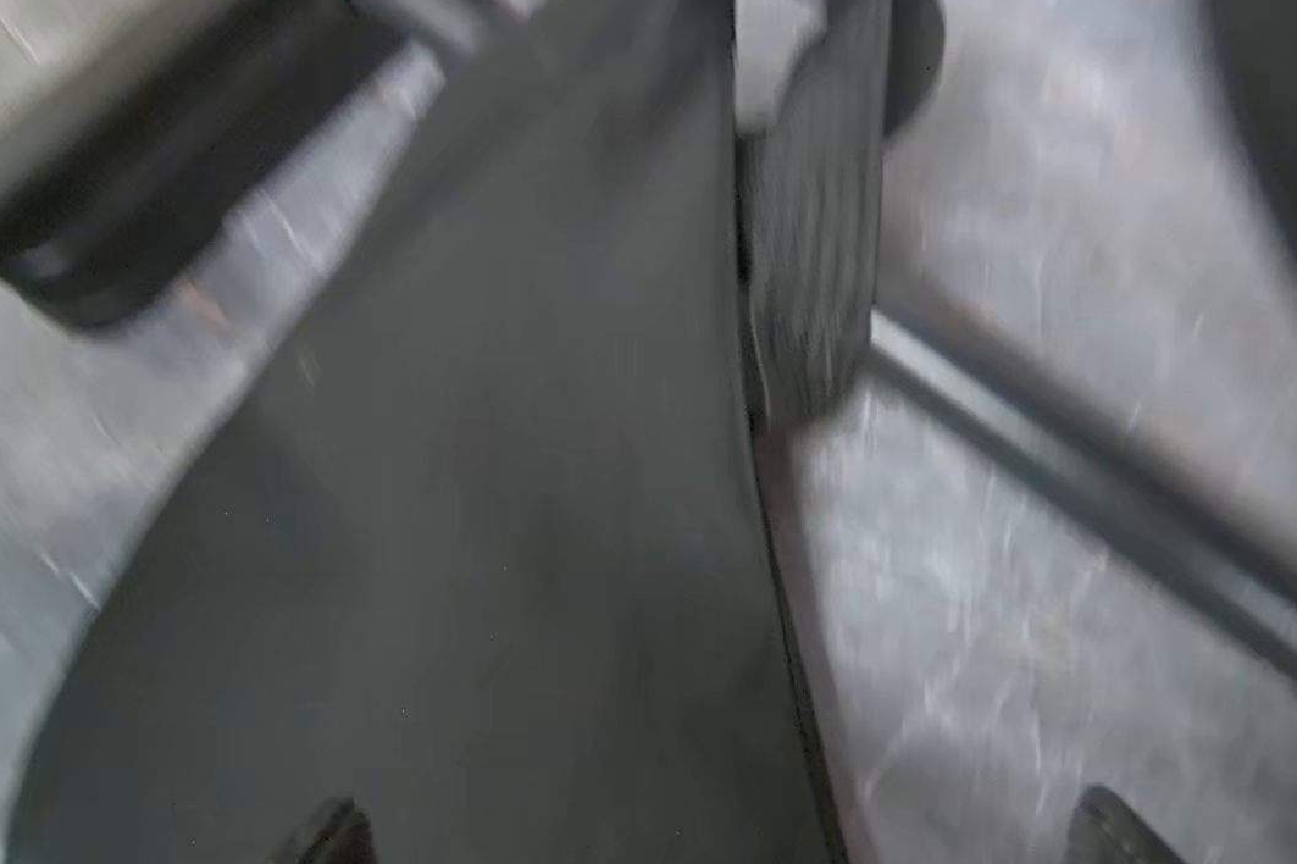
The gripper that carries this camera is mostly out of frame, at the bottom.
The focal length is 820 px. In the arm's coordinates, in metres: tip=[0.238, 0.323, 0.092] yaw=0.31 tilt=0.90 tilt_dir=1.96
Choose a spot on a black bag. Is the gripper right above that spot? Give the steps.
Black bag: at (444, 607)
Where the gripper would land: (742, 827)
Offset right in the image ≈ -0.059 m
Offset up in the image ≈ 0.038 m
Image right, in the arm's axes = (cos(yaw), sin(yaw)) = (cos(0.31), sin(0.31)) = (0.952, 0.305)
Image up, in the arm's axes = (-sin(yaw), cos(yaw)) = (-0.305, 0.952)
Move = offset right × image right + offset up × image up = -0.059 × (0.952, 0.305) + 0.038 × (-0.305, 0.952) = (-0.068, 0.018) m
New position = tip + move = (0.238, 0.323) + (-0.068, 0.018) = (0.170, 0.341) m
Distance to move = √((-0.068)² + 0.018²) = 0.070 m
Lined up (within 0.02 m)? 0.070 ≥ 0.02, so no
